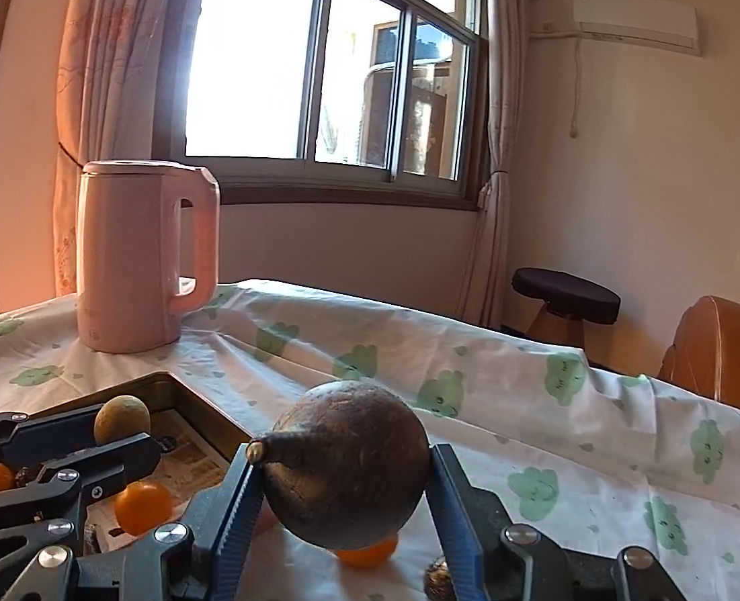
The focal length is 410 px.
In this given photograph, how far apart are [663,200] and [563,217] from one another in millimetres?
640

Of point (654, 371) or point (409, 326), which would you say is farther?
point (654, 371)

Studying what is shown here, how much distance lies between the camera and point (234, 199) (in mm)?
1255

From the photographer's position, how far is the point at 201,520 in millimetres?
71

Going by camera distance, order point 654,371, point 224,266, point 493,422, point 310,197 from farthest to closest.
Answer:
point 654,371, point 310,197, point 224,266, point 493,422

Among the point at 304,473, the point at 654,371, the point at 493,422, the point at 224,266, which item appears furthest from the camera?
the point at 654,371

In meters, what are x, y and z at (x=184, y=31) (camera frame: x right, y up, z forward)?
(-0.519, 0.814, 0.938)

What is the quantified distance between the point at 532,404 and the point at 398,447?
0.301m

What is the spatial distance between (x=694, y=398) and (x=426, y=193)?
5.862 feet

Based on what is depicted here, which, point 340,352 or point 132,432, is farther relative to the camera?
point 340,352

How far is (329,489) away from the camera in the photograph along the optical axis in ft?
0.289

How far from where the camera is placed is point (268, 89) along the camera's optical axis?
4.329ft

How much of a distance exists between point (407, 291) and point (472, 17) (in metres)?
1.725

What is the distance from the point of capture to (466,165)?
7.237 feet

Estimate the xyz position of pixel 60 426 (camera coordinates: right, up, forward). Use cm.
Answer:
(-12.7, -4.8, 12.9)

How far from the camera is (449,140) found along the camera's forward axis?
2.131m

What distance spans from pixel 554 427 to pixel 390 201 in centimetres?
156.3

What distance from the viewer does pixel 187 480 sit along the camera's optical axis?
243mm

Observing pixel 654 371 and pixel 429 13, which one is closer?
pixel 429 13

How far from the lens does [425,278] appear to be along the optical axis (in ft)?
6.958

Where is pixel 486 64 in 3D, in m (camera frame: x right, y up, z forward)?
(0.681, 1.372, 2.038)

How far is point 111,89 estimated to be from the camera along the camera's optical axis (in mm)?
763

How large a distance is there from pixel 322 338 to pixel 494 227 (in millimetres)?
2009
